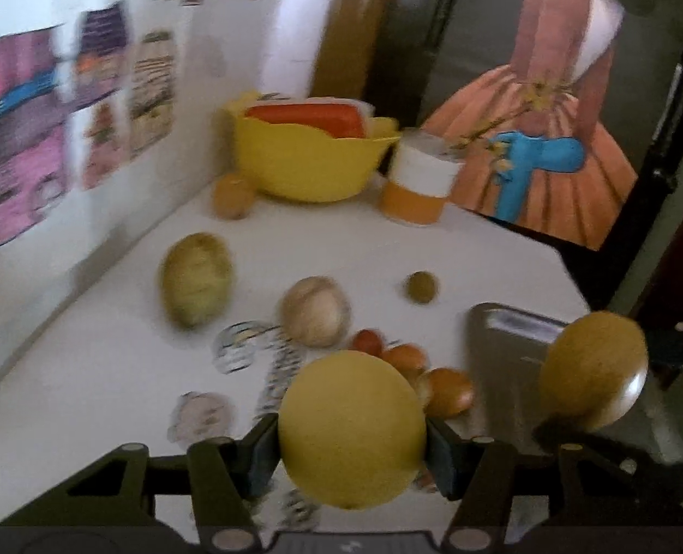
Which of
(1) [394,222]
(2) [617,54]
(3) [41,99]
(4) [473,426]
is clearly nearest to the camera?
(3) [41,99]

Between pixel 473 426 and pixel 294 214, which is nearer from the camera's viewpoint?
pixel 473 426

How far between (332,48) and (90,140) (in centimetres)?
41.3

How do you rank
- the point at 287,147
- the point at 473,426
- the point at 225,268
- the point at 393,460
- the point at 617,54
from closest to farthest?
the point at 393,460 → the point at 473,426 → the point at 225,268 → the point at 287,147 → the point at 617,54

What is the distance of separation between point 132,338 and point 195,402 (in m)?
0.07

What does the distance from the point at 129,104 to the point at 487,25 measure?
714mm

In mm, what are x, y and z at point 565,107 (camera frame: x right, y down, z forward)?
(486, -390, 741)

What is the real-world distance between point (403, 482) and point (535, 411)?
7.32 inches

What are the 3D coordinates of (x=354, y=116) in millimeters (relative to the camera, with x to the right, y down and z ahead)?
(13, -174, 413)

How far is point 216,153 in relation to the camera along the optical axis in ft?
1.50

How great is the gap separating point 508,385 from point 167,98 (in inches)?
14.23

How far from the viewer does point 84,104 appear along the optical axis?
0.19 meters

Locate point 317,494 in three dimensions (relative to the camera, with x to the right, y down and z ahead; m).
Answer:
(-0.009, 0.073, 0.122)

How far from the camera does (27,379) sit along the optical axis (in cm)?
18.2

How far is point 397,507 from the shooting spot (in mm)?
181

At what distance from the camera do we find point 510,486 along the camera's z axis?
7.2 centimetres

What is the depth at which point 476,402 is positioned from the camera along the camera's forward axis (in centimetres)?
24.7

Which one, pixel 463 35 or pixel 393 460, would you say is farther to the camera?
pixel 463 35

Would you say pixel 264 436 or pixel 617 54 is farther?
pixel 617 54

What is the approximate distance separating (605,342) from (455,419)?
11.9 cm

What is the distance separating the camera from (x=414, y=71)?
2.362 feet

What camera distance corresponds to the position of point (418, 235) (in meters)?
0.47

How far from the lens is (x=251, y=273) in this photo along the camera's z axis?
1.076 ft
